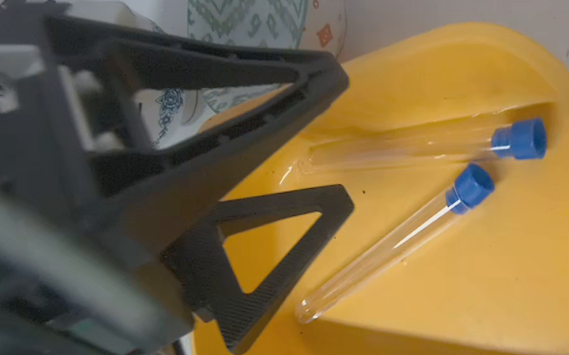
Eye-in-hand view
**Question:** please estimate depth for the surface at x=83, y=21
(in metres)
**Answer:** 0.140 m.

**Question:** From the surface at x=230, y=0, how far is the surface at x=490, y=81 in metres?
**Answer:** 0.185 m.

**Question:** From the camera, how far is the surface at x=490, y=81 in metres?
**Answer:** 0.153 m.

